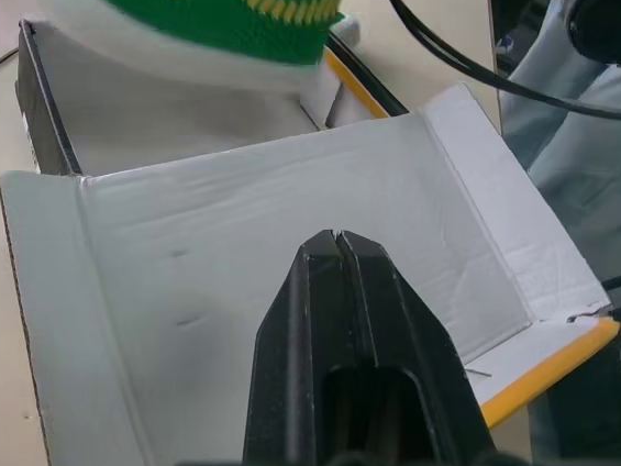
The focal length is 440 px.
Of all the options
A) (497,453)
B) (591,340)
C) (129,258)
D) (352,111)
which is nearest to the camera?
(497,453)

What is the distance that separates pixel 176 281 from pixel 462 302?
111mm

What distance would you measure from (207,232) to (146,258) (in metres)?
0.020

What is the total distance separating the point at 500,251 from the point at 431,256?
0.035 m

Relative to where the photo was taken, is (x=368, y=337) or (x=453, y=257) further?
(x=453, y=257)

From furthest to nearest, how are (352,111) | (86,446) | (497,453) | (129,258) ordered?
(352,111) → (129,258) → (86,446) → (497,453)

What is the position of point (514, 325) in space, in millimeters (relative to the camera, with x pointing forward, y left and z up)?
(175, -82, -37)

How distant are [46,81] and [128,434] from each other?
161 mm

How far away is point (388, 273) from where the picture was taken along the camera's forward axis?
7.5 centimetres

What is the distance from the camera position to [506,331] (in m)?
0.172

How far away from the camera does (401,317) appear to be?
67 mm

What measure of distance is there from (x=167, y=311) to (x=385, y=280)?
0.223ft

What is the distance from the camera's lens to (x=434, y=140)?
0.659ft

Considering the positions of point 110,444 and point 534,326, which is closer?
point 110,444

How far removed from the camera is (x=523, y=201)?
18.4 centimetres

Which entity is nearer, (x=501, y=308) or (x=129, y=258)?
(x=129, y=258)

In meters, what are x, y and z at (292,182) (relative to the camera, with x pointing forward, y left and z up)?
(0.156, 0.006, 0.018)

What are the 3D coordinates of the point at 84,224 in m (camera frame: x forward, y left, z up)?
(0.118, 0.063, 0.002)

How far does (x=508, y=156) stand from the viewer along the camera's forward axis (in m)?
0.189

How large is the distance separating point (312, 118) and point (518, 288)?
6.97 inches

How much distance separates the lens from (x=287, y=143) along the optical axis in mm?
162

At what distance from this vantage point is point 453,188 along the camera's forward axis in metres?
0.192

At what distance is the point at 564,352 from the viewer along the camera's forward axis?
0.505ft
